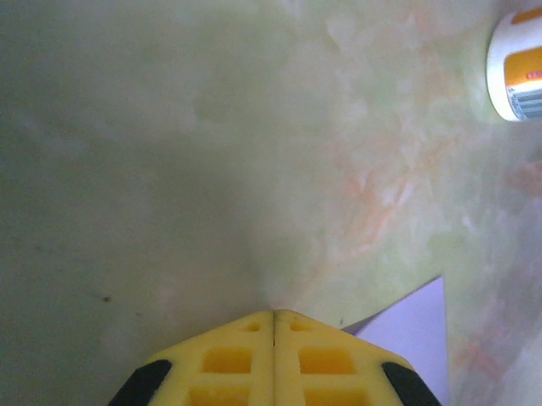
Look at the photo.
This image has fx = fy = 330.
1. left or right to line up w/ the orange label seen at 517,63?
Right
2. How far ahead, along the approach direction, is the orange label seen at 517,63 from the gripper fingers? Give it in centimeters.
8.4 centimeters
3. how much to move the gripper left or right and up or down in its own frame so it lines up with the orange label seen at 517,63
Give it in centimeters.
Right 10.1 centimeters and up 5.6 centimeters
